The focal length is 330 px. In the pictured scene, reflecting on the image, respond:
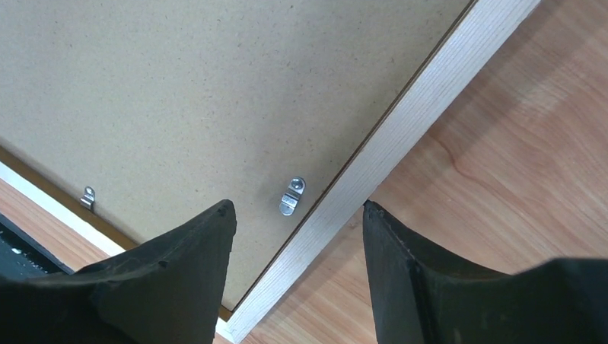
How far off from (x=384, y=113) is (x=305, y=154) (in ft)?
0.142

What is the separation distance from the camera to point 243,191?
0.596 ft

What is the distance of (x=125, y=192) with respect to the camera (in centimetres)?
21.0

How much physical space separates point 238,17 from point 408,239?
0.118 m

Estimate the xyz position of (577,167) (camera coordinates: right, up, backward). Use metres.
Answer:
(0.127, 0.002, -0.148)

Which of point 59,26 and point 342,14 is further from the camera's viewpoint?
point 59,26

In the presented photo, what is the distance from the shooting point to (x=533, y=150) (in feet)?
0.492

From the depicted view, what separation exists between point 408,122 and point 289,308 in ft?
0.503

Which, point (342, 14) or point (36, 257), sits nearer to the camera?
point (342, 14)

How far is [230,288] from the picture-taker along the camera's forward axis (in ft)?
0.694

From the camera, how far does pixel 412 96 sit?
11.7 cm

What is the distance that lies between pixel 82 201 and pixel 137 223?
0.134 ft

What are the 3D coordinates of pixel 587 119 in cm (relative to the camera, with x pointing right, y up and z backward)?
(12.5, 2.3, -14.1)

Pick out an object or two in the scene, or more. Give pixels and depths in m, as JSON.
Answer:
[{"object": "small clip", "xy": [291, 195], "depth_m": 0.173}, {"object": "backing", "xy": [178, 87], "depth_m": 0.170}]

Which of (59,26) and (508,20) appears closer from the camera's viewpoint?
(508,20)

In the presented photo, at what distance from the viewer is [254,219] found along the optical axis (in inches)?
7.39

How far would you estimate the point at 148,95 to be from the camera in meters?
0.178

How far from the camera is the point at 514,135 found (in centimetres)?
15.0
